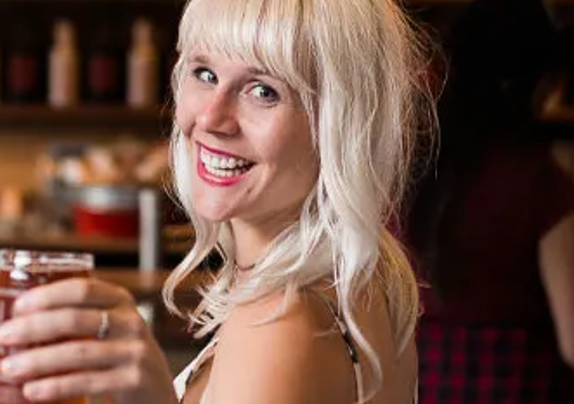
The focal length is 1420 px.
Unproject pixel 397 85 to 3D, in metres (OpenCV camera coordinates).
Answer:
(0.11, -0.11, 1.37)

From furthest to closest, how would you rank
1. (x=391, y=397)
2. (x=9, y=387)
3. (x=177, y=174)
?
(x=177, y=174) → (x=391, y=397) → (x=9, y=387)

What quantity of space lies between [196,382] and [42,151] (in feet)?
14.2

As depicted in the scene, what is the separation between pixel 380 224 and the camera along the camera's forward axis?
1.36 m

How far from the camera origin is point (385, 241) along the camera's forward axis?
1522 millimetres

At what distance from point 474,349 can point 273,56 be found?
1225 millimetres

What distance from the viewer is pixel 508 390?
2411 millimetres

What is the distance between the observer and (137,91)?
5146mm

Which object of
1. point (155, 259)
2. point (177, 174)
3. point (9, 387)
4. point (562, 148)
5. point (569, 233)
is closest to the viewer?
point (9, 387)

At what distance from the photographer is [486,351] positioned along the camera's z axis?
2406mm

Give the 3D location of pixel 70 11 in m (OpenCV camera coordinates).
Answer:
(-0.82, -0.72, 5.40)

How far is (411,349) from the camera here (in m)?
1.46

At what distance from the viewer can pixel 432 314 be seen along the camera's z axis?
243 centimetres

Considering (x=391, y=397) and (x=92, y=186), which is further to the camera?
(x=92, y=186)

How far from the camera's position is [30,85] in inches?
206

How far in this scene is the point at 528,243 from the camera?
7.78ft

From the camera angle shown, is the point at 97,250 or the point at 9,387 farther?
the point at 97,250

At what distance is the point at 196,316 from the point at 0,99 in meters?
3.85

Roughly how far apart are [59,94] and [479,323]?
309 cm

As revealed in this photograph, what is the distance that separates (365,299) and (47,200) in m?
4.00

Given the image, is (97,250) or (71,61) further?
(71,61)

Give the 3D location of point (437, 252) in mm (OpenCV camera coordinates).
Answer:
(253, 84, 2391)
